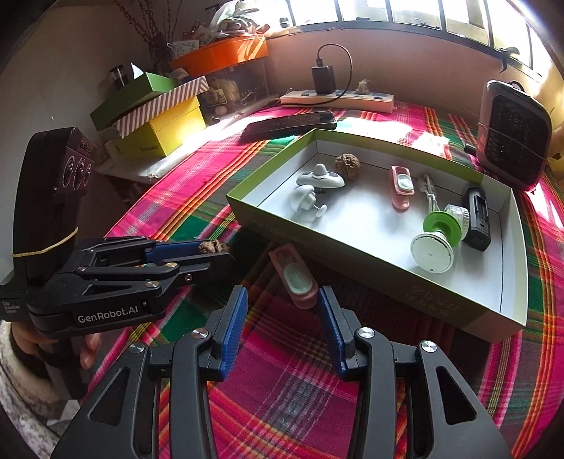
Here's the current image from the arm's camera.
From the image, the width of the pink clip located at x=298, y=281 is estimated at 1.7 centimetres.
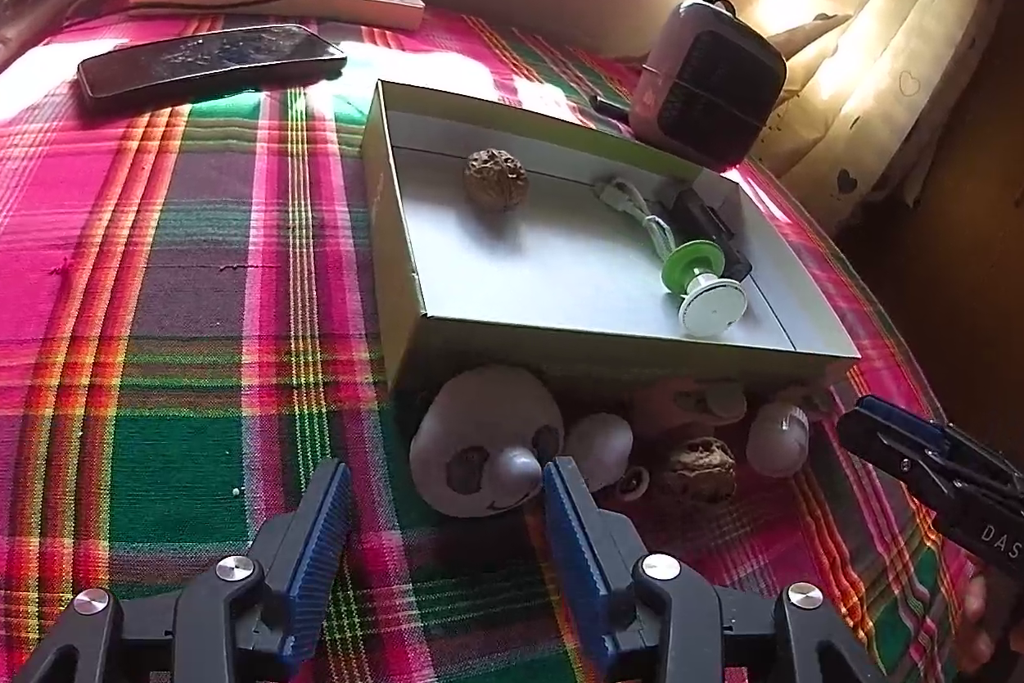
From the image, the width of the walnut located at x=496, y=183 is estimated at 2.8 centimetres.
